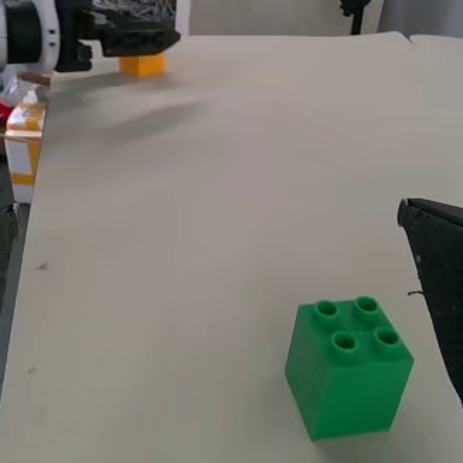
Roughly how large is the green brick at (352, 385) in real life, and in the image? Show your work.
Real span ≈ 4.8 cm
Edge pixels: (340, 301), (359, 434)
Span in the image = √((359 - 340)² + (434 - 301)²) = 134 px
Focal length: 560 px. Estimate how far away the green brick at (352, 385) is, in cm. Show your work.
Depth = focal length × real span / span in the image = 560 × 4.8 / 134 = 20.1 cm
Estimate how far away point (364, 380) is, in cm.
18.7
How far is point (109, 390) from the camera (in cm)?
22.0
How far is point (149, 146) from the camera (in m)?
0.41
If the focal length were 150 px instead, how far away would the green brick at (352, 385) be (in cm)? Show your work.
Depth = focal length × real span / span in the image = 150 × 4.8 / 134 = 5.4 cm
